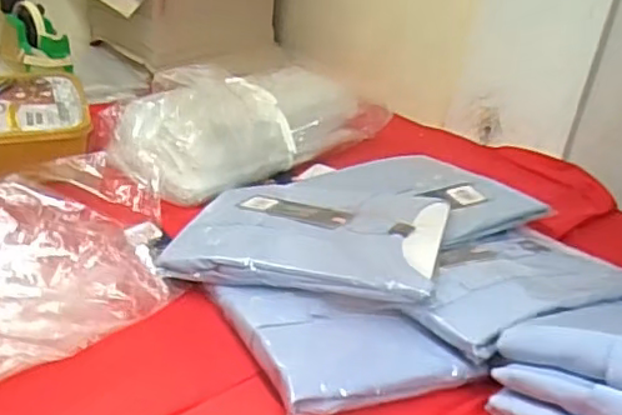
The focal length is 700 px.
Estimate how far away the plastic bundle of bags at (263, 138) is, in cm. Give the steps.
Endpoints: (119, 168), (343, 85)
Actual size ≈ 31.0 cm
Size in pixels = √((343 - 119)² + (168 - 85)²) = 239 px
Depth = focal length · actual size / size in pixels = 700 · 31.0 / 239 = 90.8 cm
